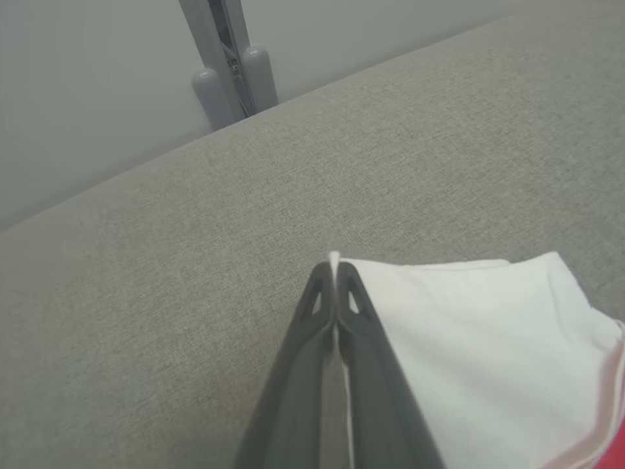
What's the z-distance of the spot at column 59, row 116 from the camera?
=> approx. 38.7 centimetres
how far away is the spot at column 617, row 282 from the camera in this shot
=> approx. 14.6 centimetres
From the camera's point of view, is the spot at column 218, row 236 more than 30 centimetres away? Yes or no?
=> no
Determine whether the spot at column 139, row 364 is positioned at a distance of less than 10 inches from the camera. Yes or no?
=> yes
